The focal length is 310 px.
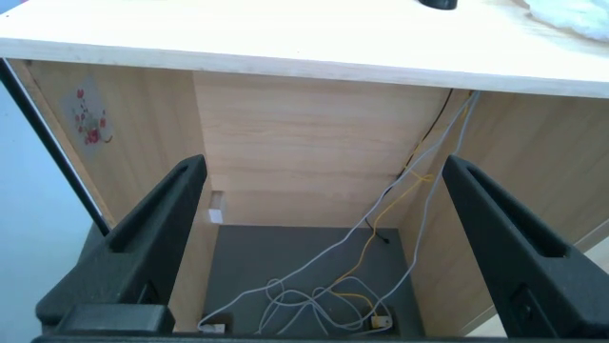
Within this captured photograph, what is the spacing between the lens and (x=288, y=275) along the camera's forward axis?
3.812 ft

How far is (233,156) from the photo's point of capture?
1.016 meters

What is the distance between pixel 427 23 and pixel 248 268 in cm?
101.1

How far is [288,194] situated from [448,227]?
20.92 inches

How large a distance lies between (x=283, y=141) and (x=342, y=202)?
364mm

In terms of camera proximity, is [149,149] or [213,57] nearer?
[213,57]

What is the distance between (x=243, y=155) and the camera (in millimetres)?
1015

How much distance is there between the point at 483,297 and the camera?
814 millimetres

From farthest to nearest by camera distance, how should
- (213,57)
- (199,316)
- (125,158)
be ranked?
(199,316), (125,158), (213,57)

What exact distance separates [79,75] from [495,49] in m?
0.445

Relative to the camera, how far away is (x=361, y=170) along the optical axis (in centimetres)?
108.0

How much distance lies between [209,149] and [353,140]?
17.41 inches

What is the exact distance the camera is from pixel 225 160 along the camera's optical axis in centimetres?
102.5

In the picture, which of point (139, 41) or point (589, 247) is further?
point (589, 247)

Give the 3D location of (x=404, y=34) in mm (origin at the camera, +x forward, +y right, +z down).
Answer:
(335, 103, -148)

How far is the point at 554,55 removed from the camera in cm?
32.7

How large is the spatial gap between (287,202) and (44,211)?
2.685 feet

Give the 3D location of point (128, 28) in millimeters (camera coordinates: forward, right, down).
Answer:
(284, -157, -132)

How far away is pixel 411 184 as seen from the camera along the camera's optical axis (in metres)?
1.134

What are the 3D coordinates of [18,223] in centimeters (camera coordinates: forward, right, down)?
(103.9, -92.5, 14.8)

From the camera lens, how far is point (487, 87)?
292 millimetres

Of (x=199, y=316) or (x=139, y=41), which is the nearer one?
(x=139, y=41)

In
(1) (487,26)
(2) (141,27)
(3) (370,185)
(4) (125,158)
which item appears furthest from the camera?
(3) (370,185)
